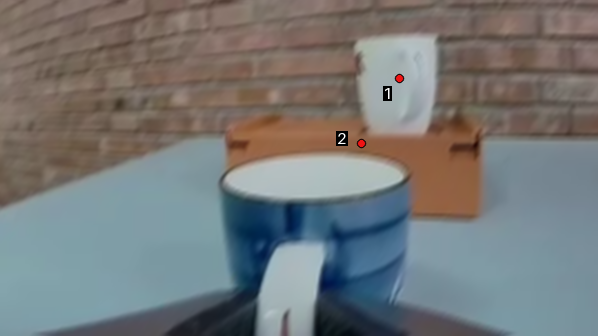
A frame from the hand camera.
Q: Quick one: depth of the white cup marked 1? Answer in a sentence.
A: From the viewpoint of this photo, the white cup marked 1 is 27.3 cm away.
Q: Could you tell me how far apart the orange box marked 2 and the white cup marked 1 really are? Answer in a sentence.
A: A string stretched from the orange box marked 2 to the white cup marked 1 would measure 6.4 cm.
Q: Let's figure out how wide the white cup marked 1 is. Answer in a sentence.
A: Measured across, the white cup marked 1 comes to 6.8 cm.
